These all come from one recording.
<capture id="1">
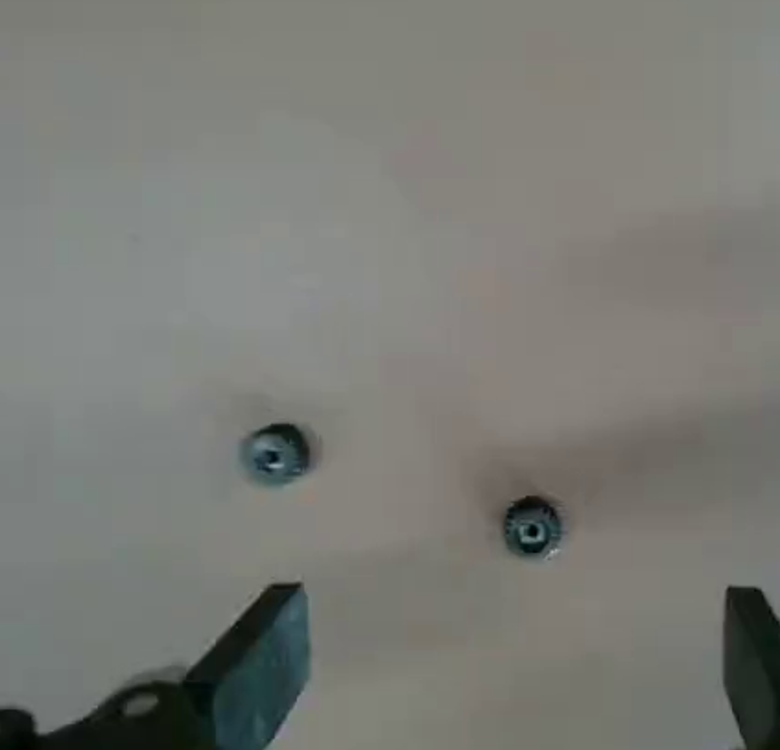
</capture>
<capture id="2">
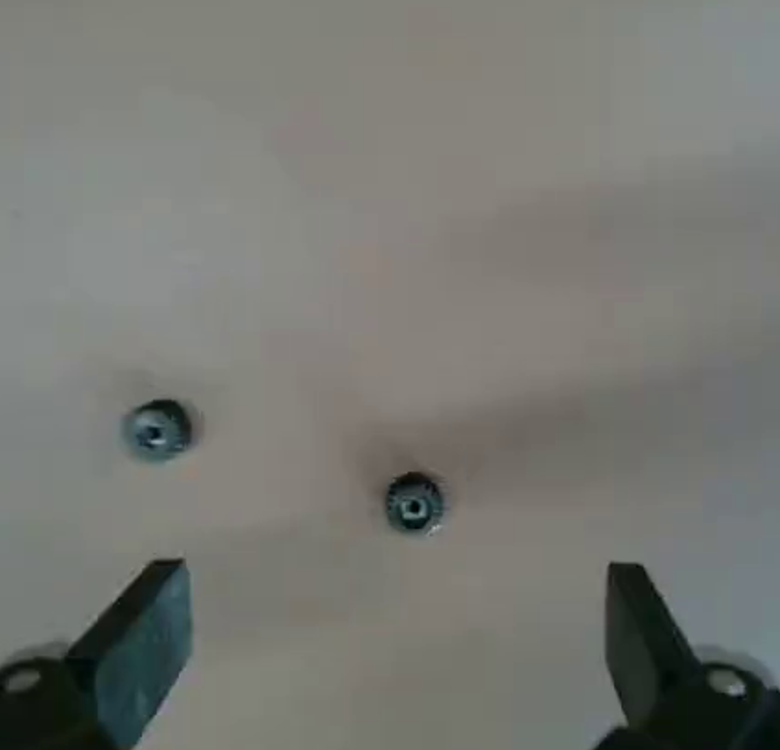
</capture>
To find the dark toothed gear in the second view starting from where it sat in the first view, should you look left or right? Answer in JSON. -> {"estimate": "left"}
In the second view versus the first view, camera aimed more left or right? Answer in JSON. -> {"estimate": "right"}
